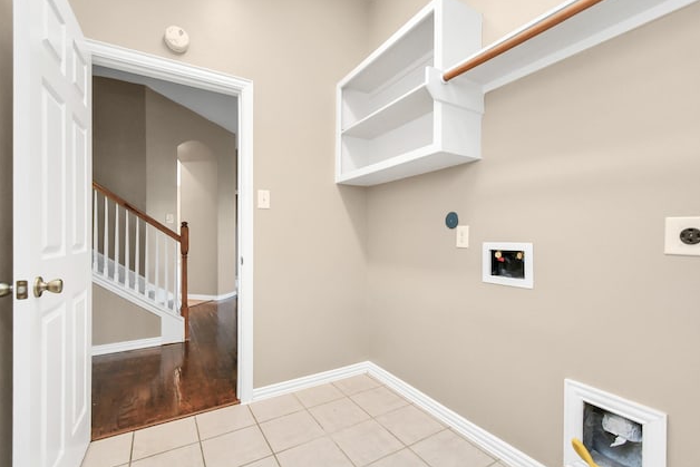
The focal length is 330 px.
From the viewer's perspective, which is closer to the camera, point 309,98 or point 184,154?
point 309,98

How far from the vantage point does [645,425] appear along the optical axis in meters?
1.08

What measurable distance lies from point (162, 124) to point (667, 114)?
4.44 m

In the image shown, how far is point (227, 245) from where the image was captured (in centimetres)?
539

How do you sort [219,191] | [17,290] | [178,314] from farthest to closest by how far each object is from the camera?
[219,191], [178,314], [17,290]

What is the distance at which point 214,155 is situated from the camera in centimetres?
522

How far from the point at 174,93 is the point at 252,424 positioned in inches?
150

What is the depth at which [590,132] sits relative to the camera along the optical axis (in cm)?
123

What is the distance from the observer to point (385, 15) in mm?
2335

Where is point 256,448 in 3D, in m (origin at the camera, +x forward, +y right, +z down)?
(1.64, -0.47, 1.08)

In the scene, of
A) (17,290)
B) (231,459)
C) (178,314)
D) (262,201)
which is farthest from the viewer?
(178,314)

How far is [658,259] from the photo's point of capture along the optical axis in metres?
1.07

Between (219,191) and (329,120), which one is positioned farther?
(219,191)

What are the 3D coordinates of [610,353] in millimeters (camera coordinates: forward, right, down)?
(1183, 941, 435)

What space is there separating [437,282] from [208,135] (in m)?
4.35

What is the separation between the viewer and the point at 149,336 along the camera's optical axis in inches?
125

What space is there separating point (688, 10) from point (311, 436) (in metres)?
2.28

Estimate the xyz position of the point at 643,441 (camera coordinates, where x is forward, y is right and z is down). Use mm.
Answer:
(1088, 977, 694)

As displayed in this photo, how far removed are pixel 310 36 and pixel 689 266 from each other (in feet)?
7.72

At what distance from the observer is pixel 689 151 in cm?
100

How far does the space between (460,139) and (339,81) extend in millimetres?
1159

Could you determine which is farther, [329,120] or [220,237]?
[220,237]

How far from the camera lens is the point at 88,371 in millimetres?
1650
